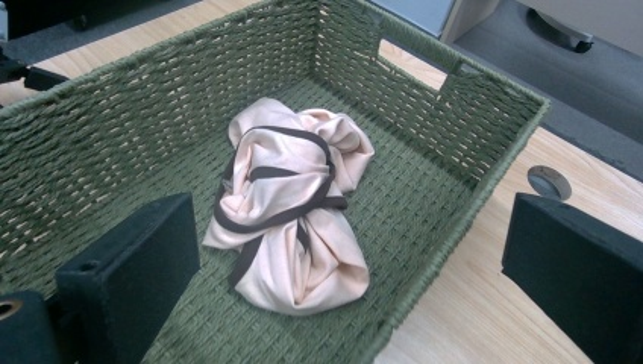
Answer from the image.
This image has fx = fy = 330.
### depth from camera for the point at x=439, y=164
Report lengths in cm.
about 36.6 centimeters

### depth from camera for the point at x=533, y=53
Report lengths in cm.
about 163.0 centimeters

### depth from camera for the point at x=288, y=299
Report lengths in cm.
about 23.3 centimeters

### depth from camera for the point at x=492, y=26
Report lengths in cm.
about 173.4 centimeters

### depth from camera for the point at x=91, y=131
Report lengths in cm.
about 24.9 centimeters

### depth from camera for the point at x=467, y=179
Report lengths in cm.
about 35.4 centimeters

